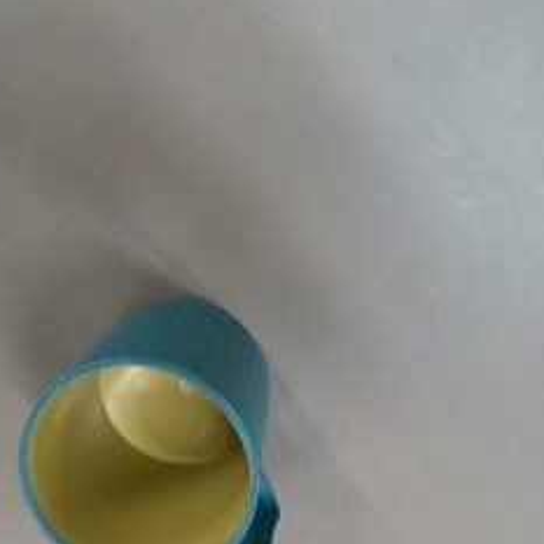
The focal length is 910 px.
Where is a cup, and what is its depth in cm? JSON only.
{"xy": [143, 477], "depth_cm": 36.0}
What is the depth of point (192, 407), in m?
0.373
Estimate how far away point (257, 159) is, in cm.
34.7
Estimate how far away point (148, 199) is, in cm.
35.8
